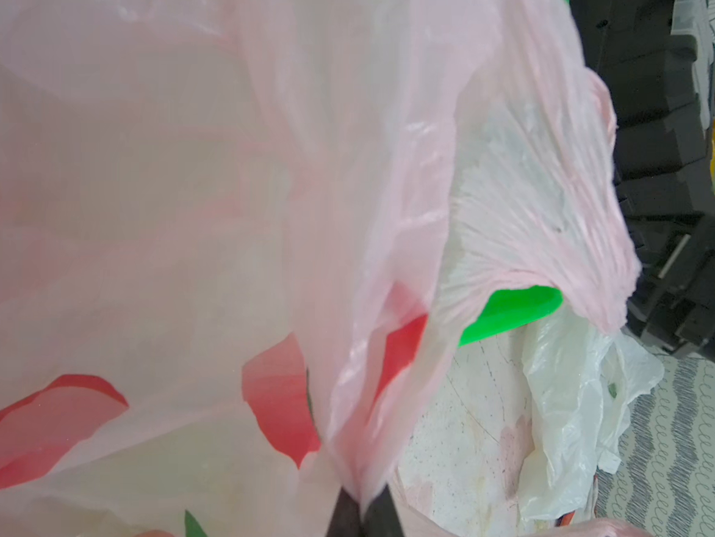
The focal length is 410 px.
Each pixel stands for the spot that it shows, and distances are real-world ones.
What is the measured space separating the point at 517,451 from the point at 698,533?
1.201ft

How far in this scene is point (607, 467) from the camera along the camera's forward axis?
494 millimetres

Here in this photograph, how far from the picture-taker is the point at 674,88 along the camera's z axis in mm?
352

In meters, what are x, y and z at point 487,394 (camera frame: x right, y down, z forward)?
(0.143, 0.130, 0.452)

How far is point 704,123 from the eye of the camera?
0.392 m

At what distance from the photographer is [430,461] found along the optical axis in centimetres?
38.1

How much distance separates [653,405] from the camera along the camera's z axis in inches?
26.91

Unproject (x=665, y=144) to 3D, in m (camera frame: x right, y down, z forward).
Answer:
(0.293, -0.110, 0.384)

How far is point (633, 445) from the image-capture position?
0.691 metres

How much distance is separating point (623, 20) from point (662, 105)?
107 millimetres

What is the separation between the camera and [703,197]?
0.434 metres

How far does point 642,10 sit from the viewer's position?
39.7 cm

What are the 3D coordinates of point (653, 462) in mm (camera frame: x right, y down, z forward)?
(483, 297, 664)

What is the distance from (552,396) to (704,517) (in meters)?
0.411

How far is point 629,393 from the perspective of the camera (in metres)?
0.544

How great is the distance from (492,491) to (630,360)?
26.6cm
